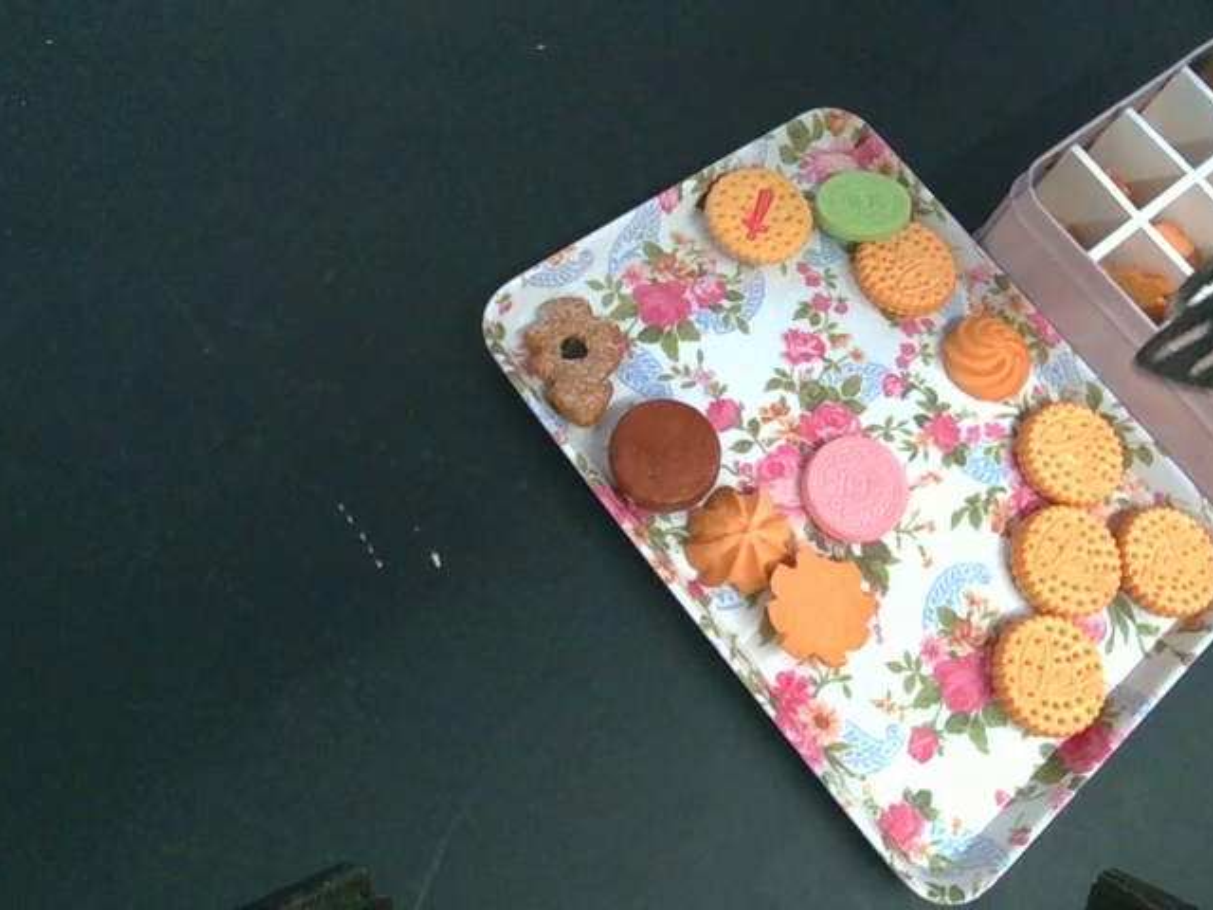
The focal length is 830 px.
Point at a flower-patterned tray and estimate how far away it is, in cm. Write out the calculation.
Position in the image: (760, 342)
Edge pixels: (648, 201), (1109, 754)
Span in pixels = sqrt((1109 - 648)**2 + (754 - 201)**2) = 720 px
True span ~ 29.6 cm
Distance from the camera = focal length * true span / span in pixels = 830 * 29.6 / 720 = 34.1 cm
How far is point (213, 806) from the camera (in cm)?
27.5
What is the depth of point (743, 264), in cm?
37.4
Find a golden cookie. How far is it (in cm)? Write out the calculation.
Position in the image: (1168, 548)
Edge pixels: (1162, 506), (1176, 617)
Span in pixels = sqrt((1176 - 1162)**2 + (617 - 506)**2) = 112 px
True span ~ 4.8 cm
Distance from the camera = focal length * true span / span in pixels = 830 * 4.8 / 112 = 35.6 cm
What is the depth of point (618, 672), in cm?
31.1
